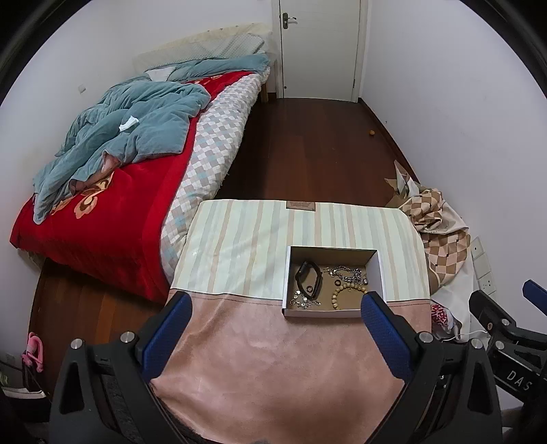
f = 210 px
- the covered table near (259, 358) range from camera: 32.7 cm
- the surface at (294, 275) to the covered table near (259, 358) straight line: 17.8 cm
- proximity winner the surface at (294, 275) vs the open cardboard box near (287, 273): the open cardboard box near (287, 273)
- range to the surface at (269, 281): 41.2 cm
